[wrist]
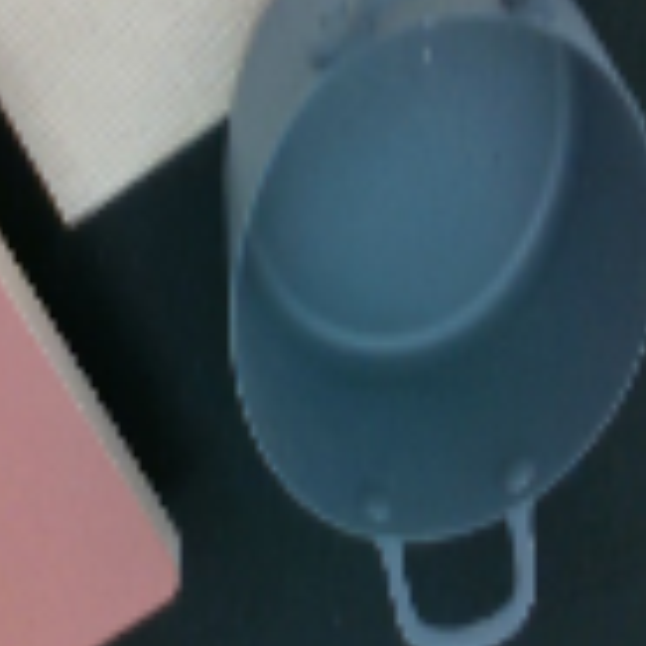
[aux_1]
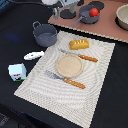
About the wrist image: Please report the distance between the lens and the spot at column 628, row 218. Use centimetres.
22.6 centimetres
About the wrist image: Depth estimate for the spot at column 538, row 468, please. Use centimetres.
24.4 centimetres
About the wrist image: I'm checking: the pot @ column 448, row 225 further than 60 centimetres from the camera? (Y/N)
N
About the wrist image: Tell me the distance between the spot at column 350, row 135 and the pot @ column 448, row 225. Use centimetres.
3.7 centimetres
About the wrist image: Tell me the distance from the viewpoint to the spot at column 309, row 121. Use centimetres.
23.6 centimetres
